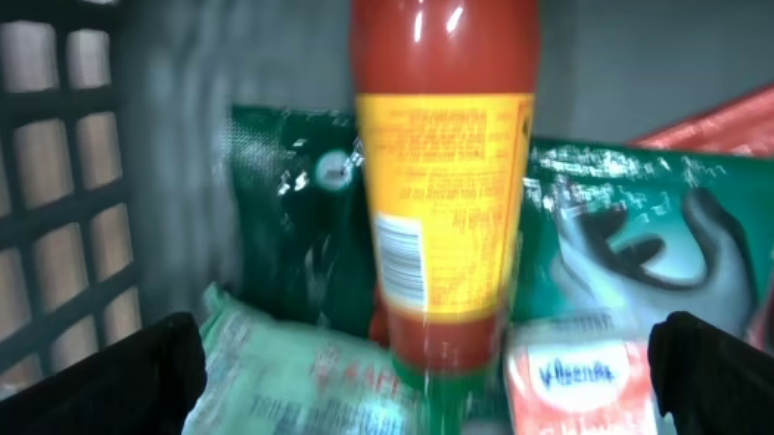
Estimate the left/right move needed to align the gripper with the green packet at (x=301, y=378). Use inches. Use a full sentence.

To line the gripper up with the green packet at (x=301, y=378), it needs to move 2.0 in to the left.

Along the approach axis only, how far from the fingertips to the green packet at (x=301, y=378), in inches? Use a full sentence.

Counting only the direction the gripper points, the green packet at (x=301, y=378) is ahead of the jaw tips by 2.5 in.

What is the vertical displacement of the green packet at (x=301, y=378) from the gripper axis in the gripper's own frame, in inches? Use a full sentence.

The TCP, moving up or down in the tool frame to center on the green packet at (x=301, y=378), needs to go 3.3 in down.

